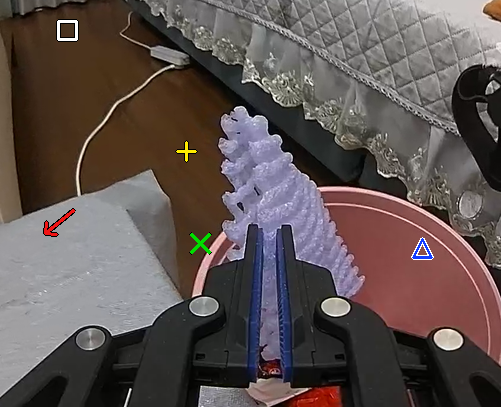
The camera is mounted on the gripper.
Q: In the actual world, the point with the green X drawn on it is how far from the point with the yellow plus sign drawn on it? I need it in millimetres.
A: 258mm
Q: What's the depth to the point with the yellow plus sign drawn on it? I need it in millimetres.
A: 804mm
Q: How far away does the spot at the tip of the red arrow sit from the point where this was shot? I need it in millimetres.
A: 233mm
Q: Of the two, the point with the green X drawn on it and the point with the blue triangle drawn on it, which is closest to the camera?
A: The point with the blue triangle drawn on it
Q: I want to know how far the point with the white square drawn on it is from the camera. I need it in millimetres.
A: 1335mm
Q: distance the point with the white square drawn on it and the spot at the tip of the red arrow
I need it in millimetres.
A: 1500mm
